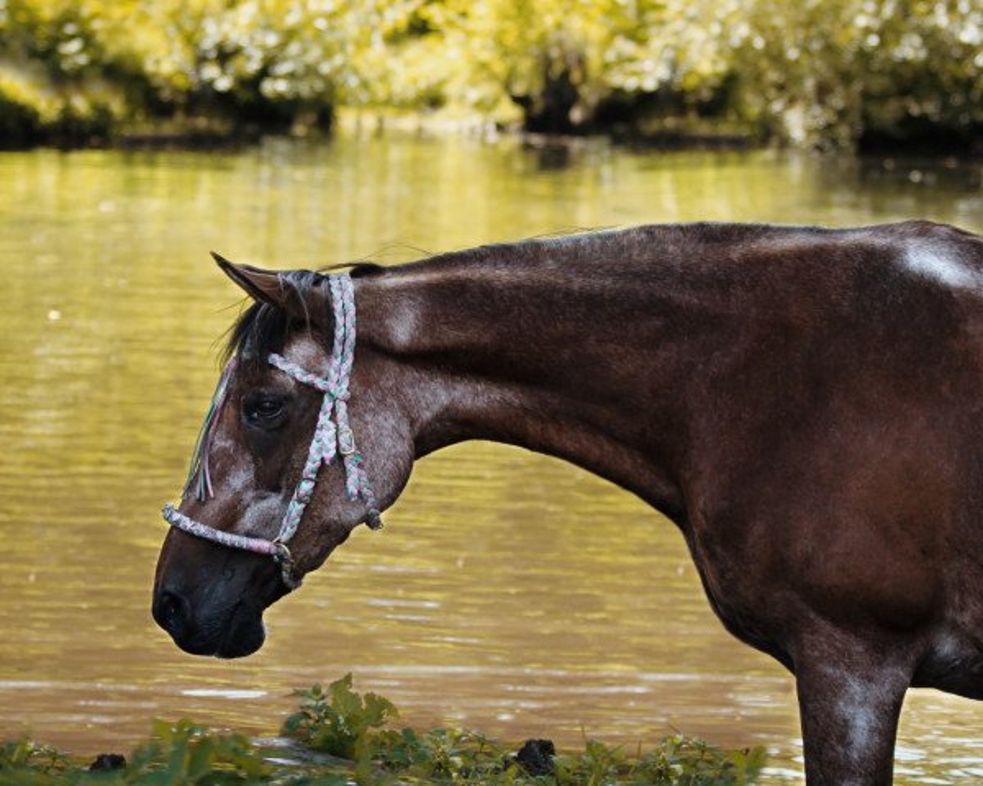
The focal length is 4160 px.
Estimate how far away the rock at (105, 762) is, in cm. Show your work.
Edge pixels: (90, 763), (126, 762)
Actual span ≈ 8.3 cm
Span in the image = √((126 - 90)² + (763 - 762)²) = 36 px
Distance = focal length × actual span / span in the image = 4160 × 8.3 / 36 = 959.1 cm
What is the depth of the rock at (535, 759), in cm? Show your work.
Edge pixels: (514, 756), (554, 756)
Actual span ≈ 10.0 cm
Span in the image = 554 - 514 = 40 px
Distance = focal length × actual span / span in the image = 4160 × 10.0 / 40 = 1040.0 cm
